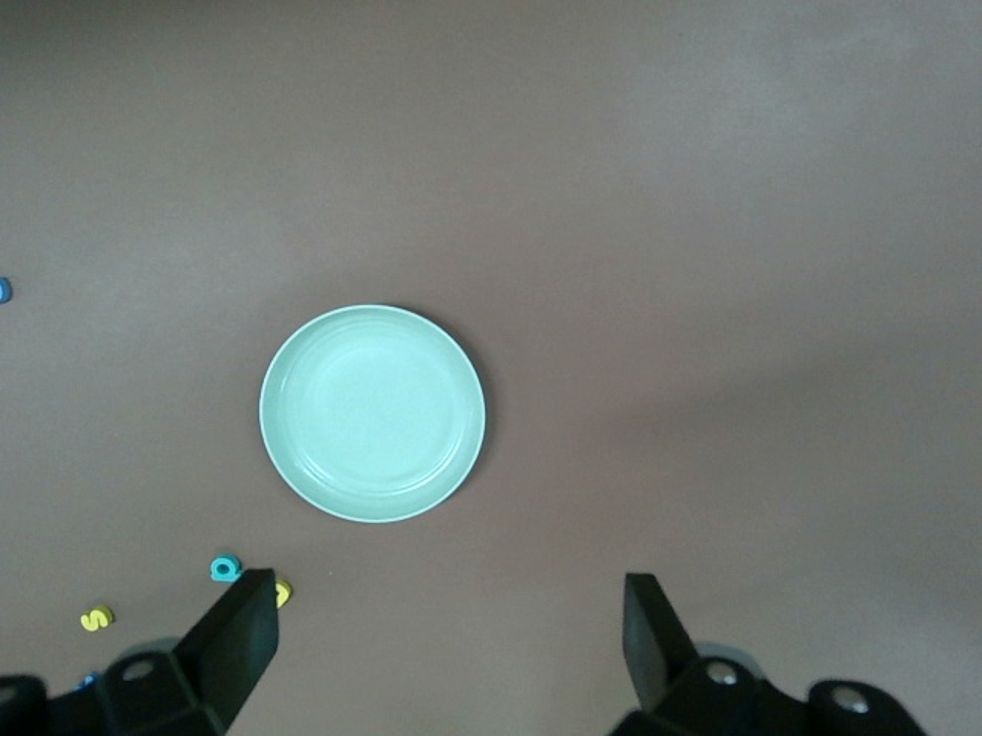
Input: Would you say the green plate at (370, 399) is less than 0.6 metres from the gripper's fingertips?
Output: Yes
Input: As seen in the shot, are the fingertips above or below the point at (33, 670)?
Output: Above
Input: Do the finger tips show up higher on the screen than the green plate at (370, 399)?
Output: No
